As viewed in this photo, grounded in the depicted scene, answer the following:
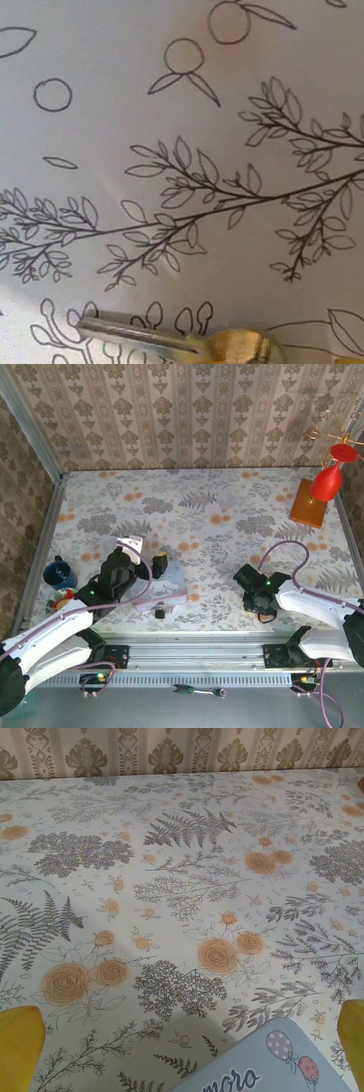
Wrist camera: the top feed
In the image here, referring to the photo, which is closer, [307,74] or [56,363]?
[307,74]

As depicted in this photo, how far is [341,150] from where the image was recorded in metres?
0.08

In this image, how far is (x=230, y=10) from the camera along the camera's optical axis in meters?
0.08

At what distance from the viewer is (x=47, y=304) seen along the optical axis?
0.319 ft

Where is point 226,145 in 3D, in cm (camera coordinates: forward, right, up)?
(8.4, 0.8, 0.6)

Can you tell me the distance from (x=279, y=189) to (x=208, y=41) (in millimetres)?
27

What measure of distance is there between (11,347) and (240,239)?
50mm

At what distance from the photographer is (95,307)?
0.313ft

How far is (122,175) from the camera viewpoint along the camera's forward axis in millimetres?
89

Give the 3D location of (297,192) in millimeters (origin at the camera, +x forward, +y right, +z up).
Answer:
(83, 20, -2)

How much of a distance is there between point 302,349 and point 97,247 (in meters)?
0.04

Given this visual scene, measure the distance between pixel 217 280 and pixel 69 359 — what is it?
34mm

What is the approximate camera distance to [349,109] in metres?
0.08

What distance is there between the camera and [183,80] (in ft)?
0.27

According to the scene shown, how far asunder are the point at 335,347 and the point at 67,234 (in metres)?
0.05

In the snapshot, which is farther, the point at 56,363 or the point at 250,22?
the point at 56,363

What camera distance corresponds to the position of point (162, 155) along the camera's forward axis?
86mm

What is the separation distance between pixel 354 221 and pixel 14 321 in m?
0.07

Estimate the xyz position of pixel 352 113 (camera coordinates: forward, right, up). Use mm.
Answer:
(78, 28, 11)

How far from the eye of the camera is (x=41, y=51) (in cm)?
8.7
